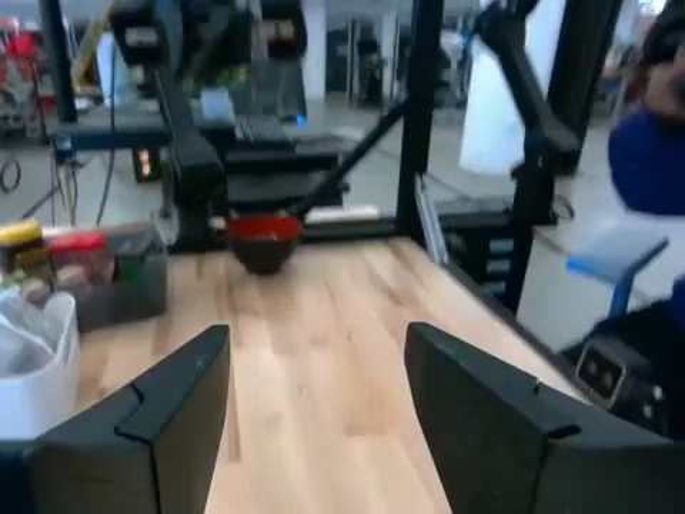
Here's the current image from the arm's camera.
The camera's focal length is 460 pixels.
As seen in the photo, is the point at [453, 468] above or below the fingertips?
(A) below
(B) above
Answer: A
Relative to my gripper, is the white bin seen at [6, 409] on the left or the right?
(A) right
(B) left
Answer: B
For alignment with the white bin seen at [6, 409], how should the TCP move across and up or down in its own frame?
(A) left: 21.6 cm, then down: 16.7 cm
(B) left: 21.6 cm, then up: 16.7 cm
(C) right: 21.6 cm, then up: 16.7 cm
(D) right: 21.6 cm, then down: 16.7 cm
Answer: A
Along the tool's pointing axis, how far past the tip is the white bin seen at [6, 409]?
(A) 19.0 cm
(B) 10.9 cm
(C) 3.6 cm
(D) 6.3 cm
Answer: A
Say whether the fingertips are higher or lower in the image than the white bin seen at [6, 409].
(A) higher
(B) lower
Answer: A
